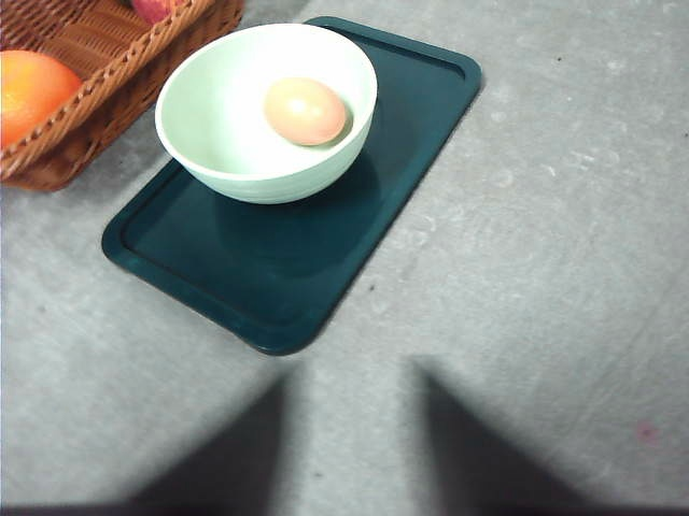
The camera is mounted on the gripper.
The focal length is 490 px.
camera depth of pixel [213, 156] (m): 0.32
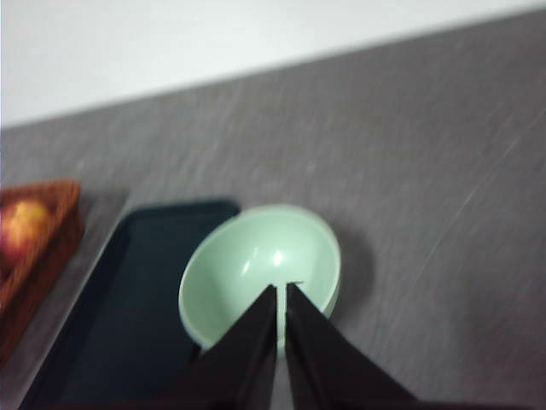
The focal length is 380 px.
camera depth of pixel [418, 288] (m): 0.32
